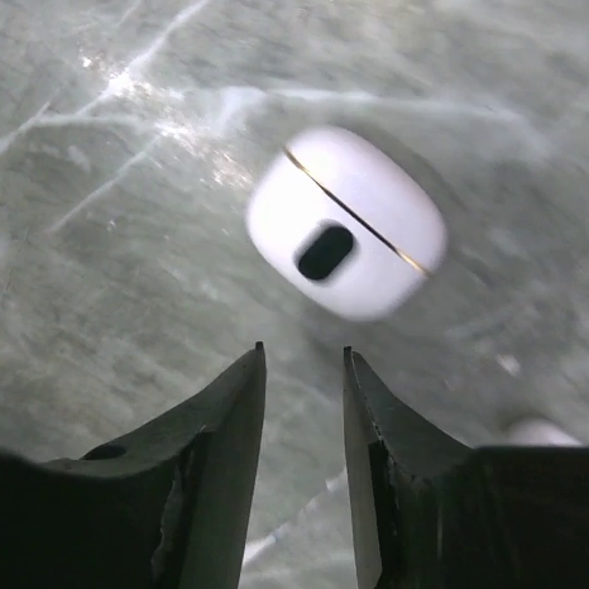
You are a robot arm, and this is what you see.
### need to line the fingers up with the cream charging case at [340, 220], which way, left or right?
Right

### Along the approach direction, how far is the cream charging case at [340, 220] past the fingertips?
2.0 centimeters

